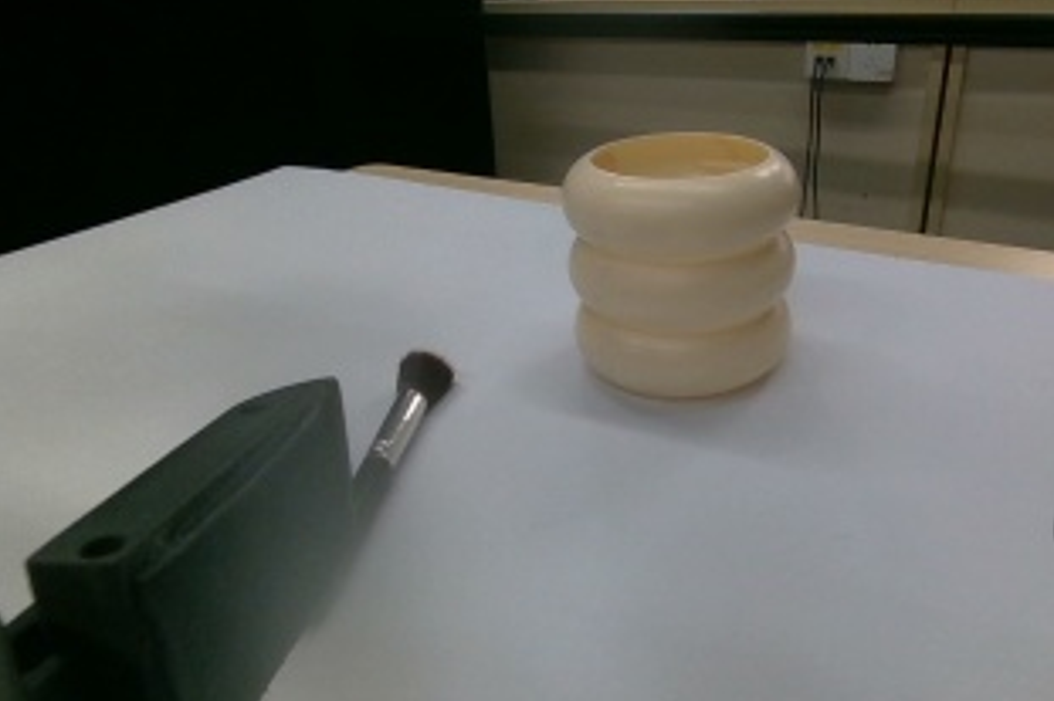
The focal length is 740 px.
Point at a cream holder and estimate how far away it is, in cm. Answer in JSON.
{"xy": [679, 198], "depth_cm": 28.3}
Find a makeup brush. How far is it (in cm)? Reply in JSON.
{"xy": [425, 374], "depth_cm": 33.3}
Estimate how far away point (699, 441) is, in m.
0.302
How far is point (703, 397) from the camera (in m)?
0.331
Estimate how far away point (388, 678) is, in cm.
21.0
